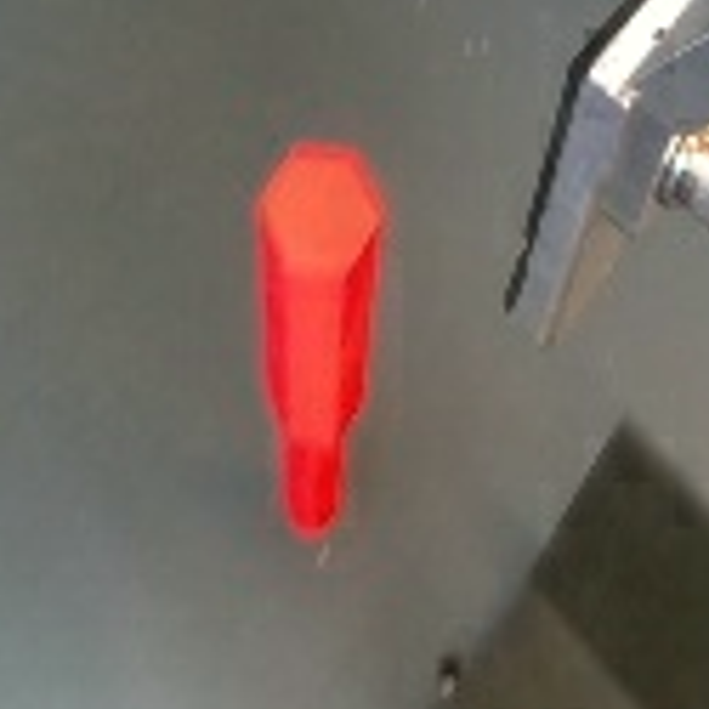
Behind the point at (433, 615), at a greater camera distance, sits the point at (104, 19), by 73 millimetres.
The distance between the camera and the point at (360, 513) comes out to 246 millimetres.
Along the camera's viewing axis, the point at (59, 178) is 282 millimetres out.
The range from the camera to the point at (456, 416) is 260 millimetres.
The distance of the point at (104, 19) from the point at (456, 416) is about 166 millimetres.
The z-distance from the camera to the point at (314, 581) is 238 millimetres.
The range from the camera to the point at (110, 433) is 250 millimetres.
